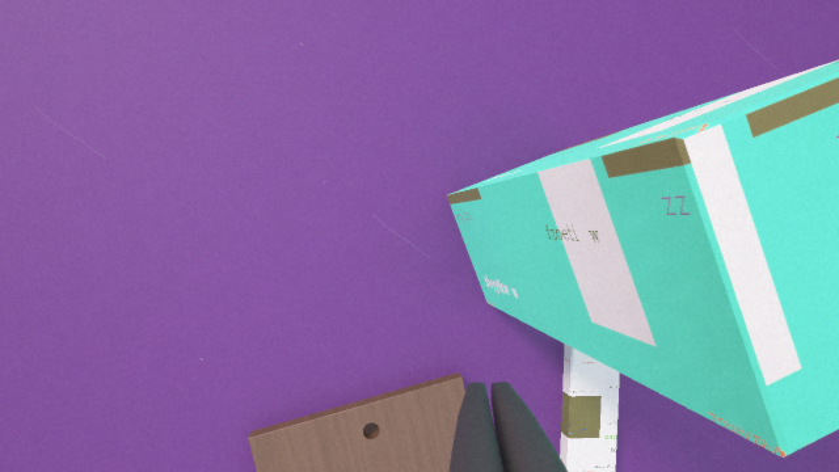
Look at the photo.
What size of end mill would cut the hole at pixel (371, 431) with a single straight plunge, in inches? 0.3
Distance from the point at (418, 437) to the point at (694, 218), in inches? 7.6
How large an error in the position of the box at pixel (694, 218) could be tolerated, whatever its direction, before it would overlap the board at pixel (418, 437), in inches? 1.4
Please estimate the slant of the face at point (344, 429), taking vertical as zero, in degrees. 90
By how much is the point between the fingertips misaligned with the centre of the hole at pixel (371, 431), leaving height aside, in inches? 2.7
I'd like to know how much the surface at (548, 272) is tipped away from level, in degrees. 90
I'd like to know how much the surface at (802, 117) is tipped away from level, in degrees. 0
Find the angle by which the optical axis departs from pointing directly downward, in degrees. 9
